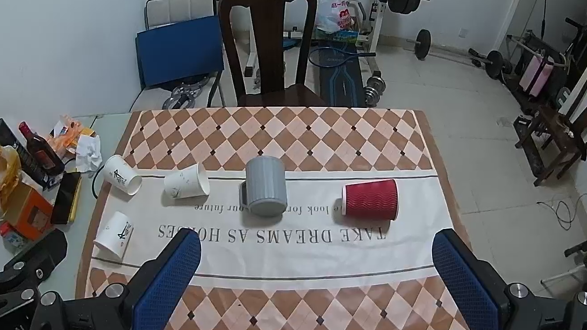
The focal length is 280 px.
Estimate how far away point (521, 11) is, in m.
2.000
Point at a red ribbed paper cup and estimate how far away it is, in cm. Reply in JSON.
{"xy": [374, 200], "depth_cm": 52.9}
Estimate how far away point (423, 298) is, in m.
0.467
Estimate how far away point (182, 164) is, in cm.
62.4
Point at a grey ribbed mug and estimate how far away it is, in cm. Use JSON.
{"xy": [262, 191], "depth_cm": 51.3}
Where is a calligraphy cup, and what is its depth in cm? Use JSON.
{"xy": [112, 238], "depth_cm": 42.6}
